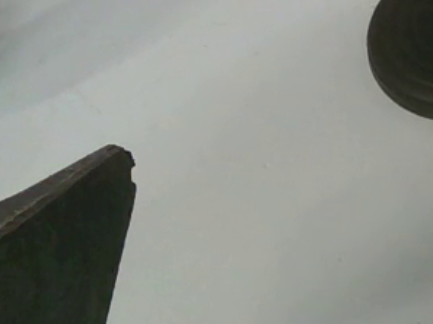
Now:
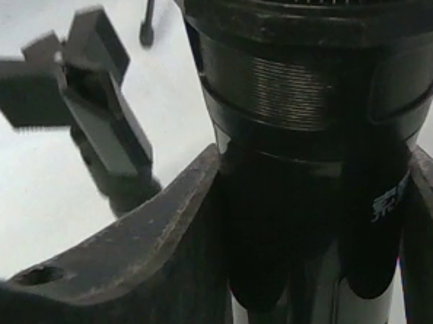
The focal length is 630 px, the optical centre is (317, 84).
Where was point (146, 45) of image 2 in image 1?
out of view
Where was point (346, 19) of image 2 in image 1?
moved
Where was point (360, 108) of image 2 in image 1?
moved
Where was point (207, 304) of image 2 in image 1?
on the gripper
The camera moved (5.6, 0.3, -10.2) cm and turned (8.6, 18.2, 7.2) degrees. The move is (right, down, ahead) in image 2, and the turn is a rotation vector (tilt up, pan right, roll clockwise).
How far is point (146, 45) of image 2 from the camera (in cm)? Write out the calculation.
Same point in image 1: out of view, so can't triangulate
Depth by eye ≈ 54.8 cm
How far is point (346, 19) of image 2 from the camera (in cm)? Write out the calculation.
Same point in image 1: it moved, so can't triangulate
Depth by eye ≈ 8.7 cm
